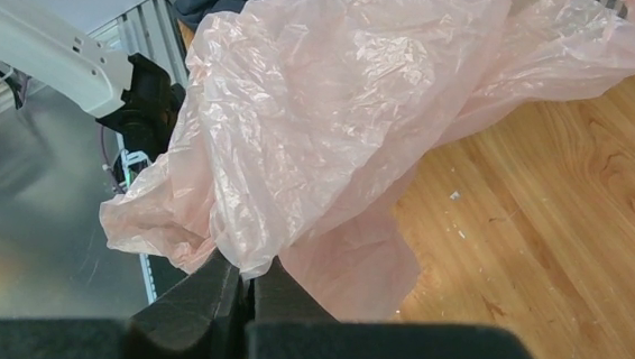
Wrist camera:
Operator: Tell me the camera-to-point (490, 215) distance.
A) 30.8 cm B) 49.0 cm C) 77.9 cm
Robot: B)
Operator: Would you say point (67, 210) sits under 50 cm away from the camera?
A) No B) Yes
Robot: A)
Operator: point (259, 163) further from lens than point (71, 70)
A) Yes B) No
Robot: B)
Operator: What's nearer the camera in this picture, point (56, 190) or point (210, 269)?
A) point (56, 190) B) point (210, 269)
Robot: B)
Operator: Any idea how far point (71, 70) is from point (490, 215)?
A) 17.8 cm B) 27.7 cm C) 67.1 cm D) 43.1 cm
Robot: D)
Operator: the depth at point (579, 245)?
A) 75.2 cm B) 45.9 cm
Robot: B)
